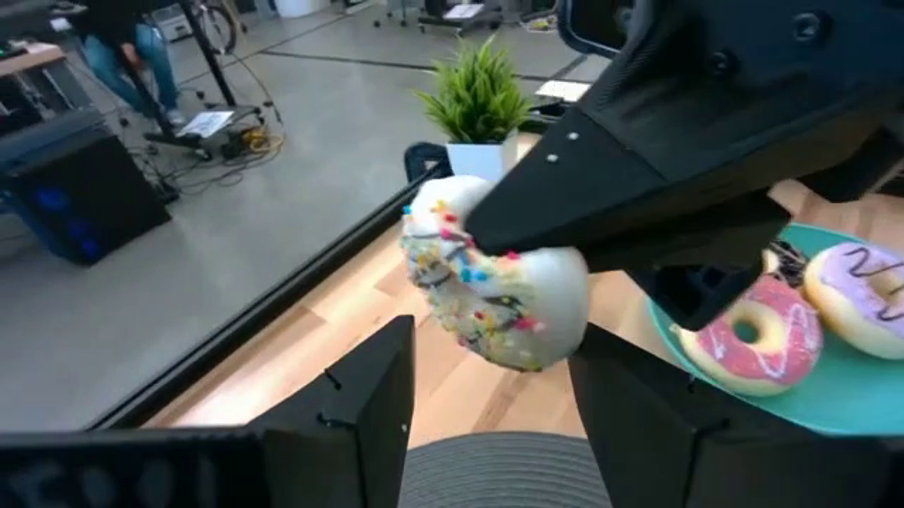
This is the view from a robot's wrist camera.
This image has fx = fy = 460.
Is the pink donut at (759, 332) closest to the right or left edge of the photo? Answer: right
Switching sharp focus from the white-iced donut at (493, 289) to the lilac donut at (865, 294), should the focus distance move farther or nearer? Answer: farther
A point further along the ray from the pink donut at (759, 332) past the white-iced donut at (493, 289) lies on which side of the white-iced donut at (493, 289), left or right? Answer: left
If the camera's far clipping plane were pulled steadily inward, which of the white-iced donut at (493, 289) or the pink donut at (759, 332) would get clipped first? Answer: the pink donut
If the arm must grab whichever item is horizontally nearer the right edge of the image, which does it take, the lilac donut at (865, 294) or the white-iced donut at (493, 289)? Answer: the lilac donut
